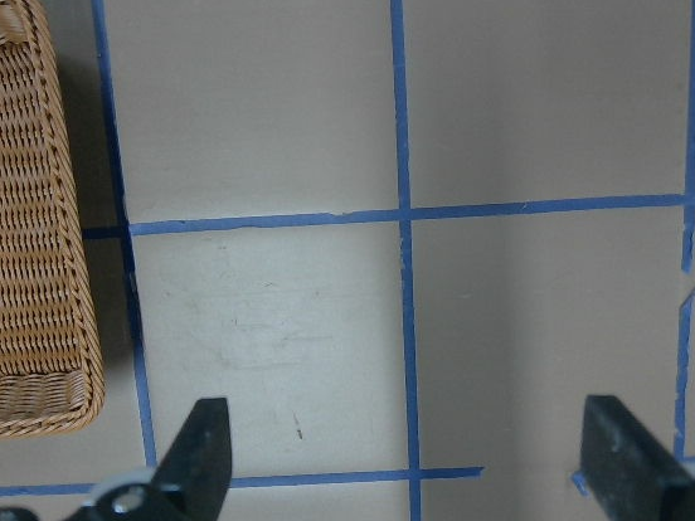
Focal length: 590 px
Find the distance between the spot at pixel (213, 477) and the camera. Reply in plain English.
The spot at pixel (213, 477) appears at a camera distance of 12.9 cm.
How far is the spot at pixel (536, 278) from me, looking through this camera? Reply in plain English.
Measured from the camera, the spot at pixel (536, 278) is 49.3 cm away.
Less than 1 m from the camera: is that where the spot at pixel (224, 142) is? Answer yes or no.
Yes.
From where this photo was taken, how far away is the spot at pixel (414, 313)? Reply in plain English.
The estimated depth of the spot at pixel (414, 313) from the camera is 50.2 cm.
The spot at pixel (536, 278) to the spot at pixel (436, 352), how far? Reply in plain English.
Going straight from the spot at pixel (536, 278) to the spot at pixel (436, 352) covers 10.6 cm.
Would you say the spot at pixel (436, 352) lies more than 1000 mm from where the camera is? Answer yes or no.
No.
